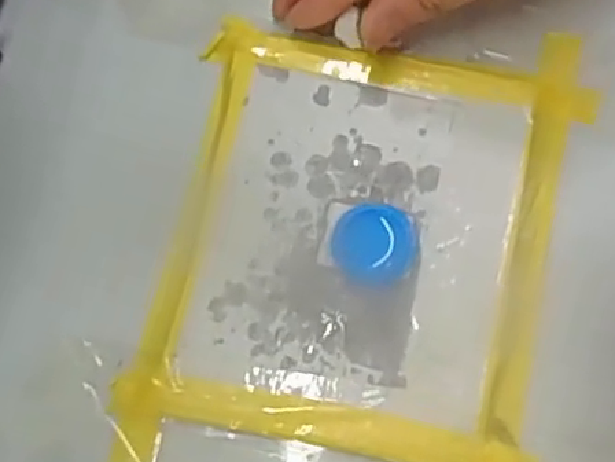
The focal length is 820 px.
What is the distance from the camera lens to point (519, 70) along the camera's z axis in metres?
0.306

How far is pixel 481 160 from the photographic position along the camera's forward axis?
296 mm

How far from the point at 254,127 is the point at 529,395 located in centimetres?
14.0

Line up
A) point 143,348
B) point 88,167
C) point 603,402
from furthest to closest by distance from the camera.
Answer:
1. point 88,167
2. point 143,348
3. point 603,402

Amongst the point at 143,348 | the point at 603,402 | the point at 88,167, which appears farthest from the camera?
the point at 88,167

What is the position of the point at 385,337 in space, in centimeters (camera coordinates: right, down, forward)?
(2.7, 3.7, 28.2)

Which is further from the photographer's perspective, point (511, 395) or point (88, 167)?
point (88, 167)

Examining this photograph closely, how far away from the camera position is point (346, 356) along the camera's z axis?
11.07 inches

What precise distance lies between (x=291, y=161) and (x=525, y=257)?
93 mm

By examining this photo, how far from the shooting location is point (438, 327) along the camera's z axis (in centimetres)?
27.9

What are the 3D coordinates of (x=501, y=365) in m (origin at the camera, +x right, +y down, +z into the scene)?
(0.066, 0.045, 0.272)

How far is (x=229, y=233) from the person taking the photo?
0.301 metres

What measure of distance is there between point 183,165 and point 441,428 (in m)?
0.138

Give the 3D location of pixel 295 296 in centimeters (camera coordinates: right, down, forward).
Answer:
(-0.4, 2.3, 29.0)

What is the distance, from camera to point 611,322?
271 mm

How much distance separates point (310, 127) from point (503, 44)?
81 mm

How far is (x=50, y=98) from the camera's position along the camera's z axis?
33.2 centimetres

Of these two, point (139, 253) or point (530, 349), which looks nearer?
point (530, 349)

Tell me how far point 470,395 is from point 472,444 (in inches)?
0.64

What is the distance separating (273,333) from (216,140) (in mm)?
78

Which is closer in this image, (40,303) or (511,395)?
(511,395)

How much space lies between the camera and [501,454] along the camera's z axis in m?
0.265

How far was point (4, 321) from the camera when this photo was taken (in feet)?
1.008
